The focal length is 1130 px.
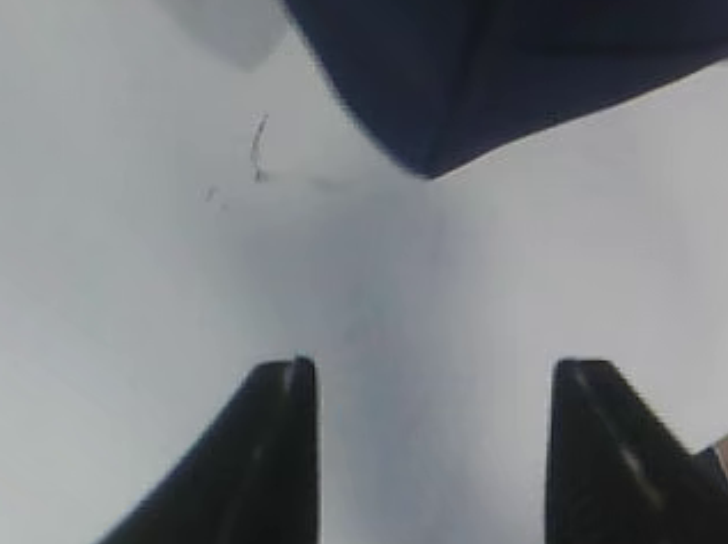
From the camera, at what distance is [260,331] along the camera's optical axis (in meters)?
0.352

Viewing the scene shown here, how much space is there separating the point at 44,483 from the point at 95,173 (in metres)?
0.090

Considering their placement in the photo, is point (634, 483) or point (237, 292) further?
point (237, 292)

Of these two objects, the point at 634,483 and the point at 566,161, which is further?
the point at 566,161

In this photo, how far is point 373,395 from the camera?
360 mm

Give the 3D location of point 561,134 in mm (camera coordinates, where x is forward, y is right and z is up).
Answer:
(370, 66, 46)

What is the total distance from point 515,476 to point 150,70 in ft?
0.567

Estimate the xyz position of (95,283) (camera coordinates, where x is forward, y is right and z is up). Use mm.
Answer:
(341, -79, -3)

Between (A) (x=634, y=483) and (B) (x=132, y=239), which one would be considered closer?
(A) (x=634, y=483)

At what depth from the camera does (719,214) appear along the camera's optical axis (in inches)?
15.17

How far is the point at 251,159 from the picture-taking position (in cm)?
34.9

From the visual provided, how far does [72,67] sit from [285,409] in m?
0.256

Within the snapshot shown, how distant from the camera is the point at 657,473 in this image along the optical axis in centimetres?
9.4

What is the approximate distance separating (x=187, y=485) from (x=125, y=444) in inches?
10.22

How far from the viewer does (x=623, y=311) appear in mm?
378

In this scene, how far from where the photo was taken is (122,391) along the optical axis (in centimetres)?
34.4

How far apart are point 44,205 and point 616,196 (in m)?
0.183

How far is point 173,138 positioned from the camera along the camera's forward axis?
1.128ft

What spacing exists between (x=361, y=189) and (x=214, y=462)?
0.264 meters

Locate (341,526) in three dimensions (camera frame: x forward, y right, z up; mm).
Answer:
(360, -7, -77)

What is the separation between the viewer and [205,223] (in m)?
0.347
